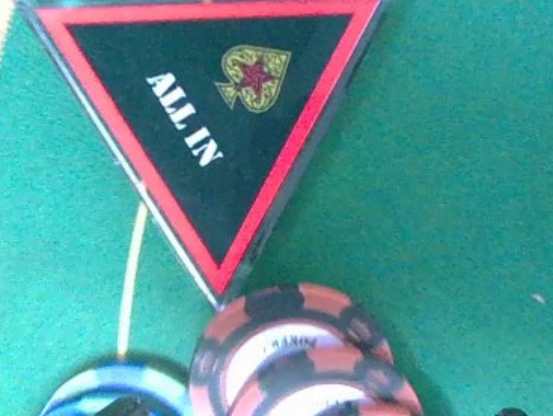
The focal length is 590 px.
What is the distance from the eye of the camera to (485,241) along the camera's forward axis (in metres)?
0.115

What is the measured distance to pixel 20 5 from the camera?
0.361ft

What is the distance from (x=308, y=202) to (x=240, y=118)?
2.2cm

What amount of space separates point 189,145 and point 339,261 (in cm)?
3.7

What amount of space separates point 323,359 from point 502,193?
4.8cm

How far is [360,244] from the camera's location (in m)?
0.118

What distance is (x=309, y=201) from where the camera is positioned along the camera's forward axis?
11.8 centimetres

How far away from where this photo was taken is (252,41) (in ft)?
0.346

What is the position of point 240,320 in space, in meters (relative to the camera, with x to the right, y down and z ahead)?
(-0.007, 0.021, 0.109)

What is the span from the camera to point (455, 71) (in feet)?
0.370

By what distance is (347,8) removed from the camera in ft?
0.340

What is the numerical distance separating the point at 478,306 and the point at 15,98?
101mm

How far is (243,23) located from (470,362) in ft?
0.262

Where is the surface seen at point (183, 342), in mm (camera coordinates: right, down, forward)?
(-19, 28, 123)

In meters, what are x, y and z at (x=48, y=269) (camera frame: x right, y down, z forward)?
(-0.046, 0.013, 0.124)

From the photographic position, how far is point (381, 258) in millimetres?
117

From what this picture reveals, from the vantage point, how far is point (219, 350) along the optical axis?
0.362 ft
